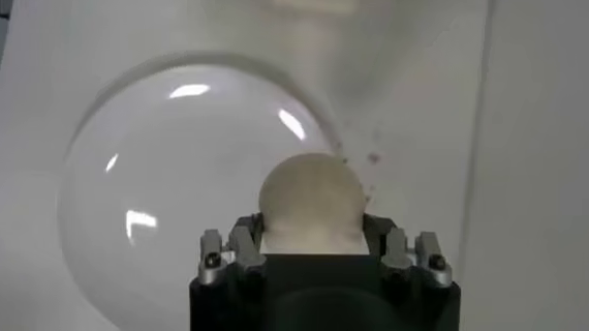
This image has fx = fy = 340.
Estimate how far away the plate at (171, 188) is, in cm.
37.0
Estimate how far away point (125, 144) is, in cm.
37.8
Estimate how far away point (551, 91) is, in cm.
40.4
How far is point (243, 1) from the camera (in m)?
0.419
